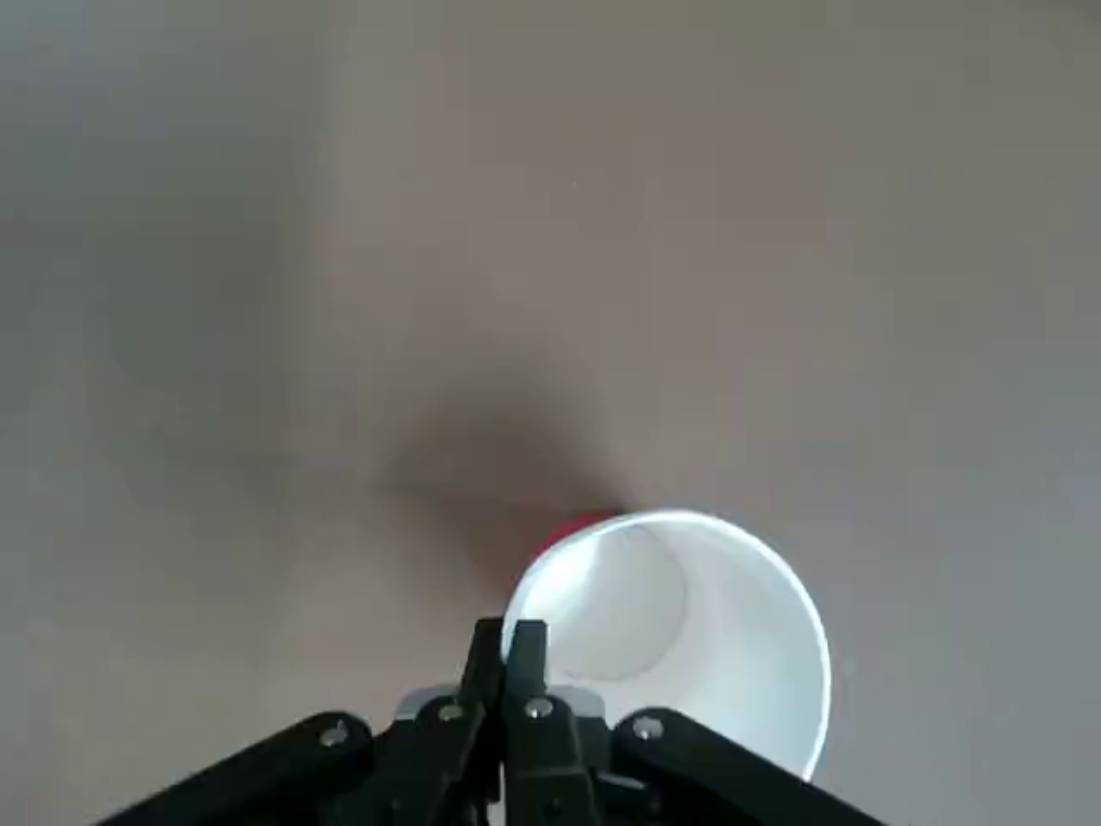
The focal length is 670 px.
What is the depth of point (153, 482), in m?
0.207
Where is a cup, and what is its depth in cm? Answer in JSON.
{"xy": [671, 610], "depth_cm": 19.4}
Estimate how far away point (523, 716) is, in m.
0.106
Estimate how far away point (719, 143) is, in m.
0.231
